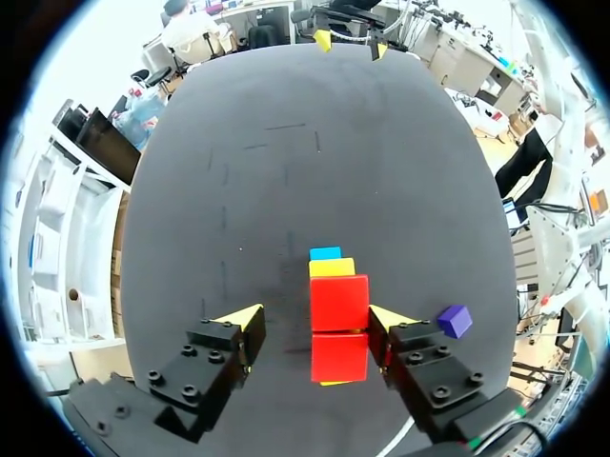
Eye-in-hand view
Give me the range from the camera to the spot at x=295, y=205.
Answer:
approx. 24.2 centimeters
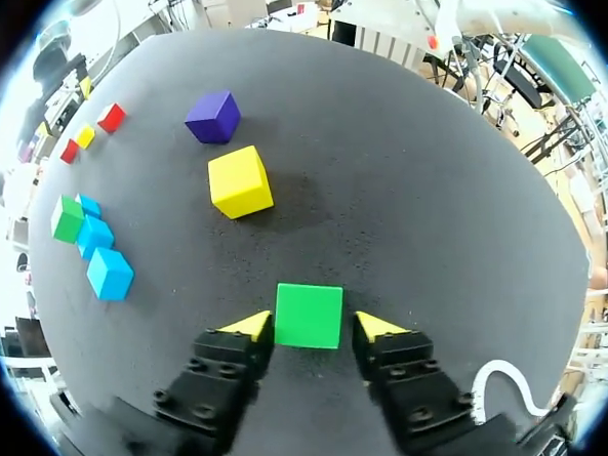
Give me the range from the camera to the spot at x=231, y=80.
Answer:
approx. 18.4 centimeters
